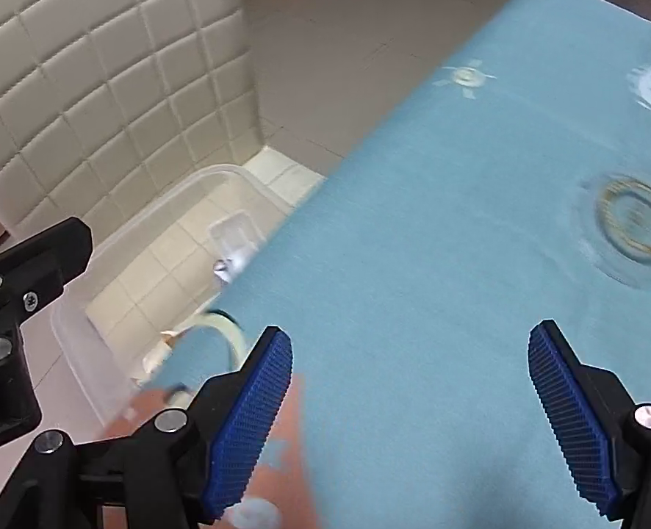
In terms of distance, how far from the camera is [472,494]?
0.171m

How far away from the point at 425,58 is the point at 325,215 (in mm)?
1532

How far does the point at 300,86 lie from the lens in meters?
1.494

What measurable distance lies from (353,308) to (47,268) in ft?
0.479

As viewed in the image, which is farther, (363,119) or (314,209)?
(363,119)

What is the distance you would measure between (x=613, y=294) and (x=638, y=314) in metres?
0.019

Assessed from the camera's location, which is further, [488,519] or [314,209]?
[314,209]

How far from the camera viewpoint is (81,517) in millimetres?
66

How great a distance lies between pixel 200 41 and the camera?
1.589 ft

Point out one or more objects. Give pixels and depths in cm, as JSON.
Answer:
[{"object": "desk", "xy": [484, 171], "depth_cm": 25.9}]

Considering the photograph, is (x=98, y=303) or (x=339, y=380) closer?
(x=339, y=380)

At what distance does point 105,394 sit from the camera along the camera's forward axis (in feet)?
1.273

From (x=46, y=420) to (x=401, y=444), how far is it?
3.622 ft

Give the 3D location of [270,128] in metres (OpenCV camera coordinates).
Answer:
(-0.186, -0.428, 1.396)

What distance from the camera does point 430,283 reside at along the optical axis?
225 millimetres

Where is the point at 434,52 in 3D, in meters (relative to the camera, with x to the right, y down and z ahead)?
(0.400, -0.813, 1.564)

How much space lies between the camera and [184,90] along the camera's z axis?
1.698 ft

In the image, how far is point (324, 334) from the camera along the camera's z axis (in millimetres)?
216
